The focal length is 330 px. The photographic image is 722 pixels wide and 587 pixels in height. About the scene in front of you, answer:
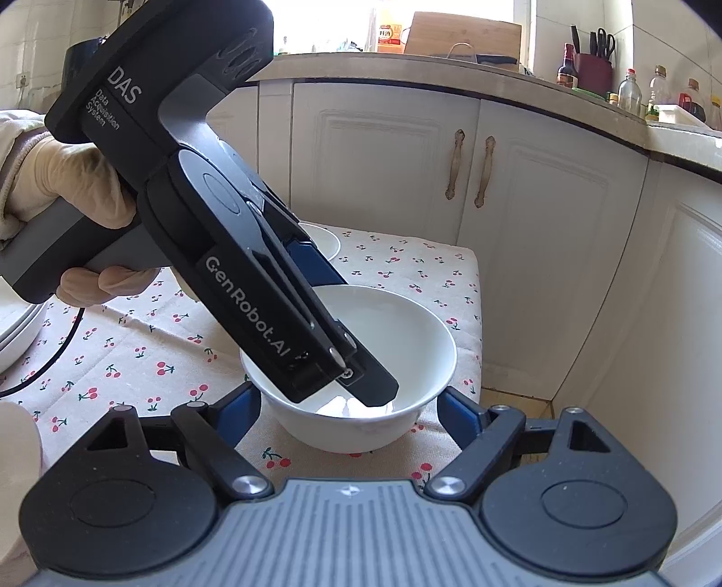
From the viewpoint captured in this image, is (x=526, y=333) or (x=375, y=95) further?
(x=526, y=333)

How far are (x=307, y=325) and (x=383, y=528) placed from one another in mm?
61

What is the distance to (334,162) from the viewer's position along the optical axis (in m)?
0.659

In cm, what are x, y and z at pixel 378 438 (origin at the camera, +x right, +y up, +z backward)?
(1.1, -5.1, -12.6)

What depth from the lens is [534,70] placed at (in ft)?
2.389

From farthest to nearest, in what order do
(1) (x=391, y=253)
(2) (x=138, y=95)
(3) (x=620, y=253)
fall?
(3) (x=620, y=253) → (1) (x=391, y=253) → (2) (x=138, y=95)

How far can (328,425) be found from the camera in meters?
0.116

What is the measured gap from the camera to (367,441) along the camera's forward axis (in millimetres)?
126

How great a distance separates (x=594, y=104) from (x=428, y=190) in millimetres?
386

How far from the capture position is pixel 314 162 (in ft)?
2.199

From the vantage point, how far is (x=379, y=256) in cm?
39.3

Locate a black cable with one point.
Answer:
(50,361)

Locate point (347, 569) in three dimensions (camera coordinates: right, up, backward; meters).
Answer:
(0.000, -0.036, -0.037)

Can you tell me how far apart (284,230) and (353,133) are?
1.727 feet

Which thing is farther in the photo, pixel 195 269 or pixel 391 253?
pixel 391 253

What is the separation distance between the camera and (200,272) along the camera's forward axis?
0.084 metres

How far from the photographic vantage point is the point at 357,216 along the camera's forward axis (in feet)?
2.326
